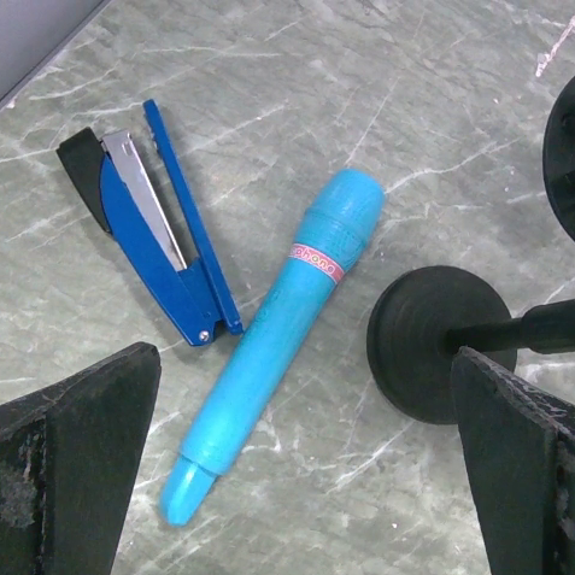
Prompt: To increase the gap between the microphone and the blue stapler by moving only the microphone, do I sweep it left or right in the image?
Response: right

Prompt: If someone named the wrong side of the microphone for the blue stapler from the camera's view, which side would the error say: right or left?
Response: right

